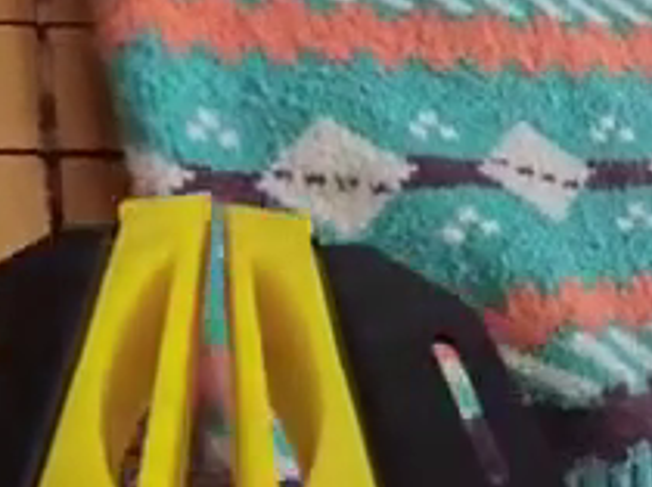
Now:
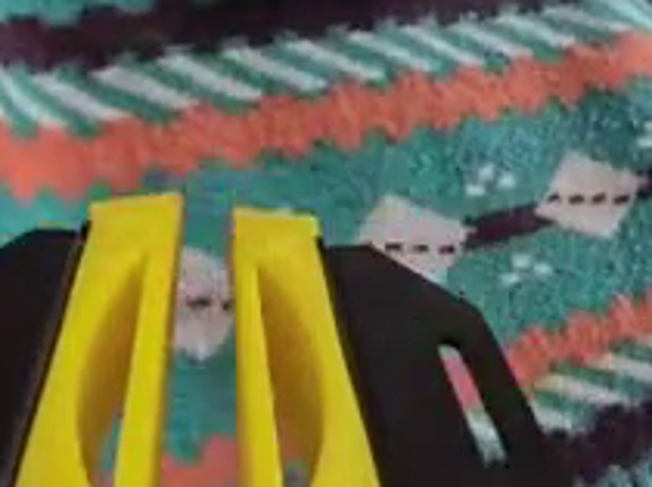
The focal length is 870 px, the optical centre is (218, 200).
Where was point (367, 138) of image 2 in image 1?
[506, 67]
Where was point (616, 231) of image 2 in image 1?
out of view
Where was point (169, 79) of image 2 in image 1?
out of view
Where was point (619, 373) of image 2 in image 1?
out of view
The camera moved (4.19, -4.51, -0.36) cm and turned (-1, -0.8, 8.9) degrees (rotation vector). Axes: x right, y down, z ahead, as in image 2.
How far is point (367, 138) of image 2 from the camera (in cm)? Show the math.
Same point in image 1: (506, 67)
Lens distortion: too large to triangulate
Estimated depth: about 27.6 cm
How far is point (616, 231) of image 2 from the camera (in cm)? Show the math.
Same point in image 1: out of view, so can't triangulate
Estimated depth: about 28.4 cm
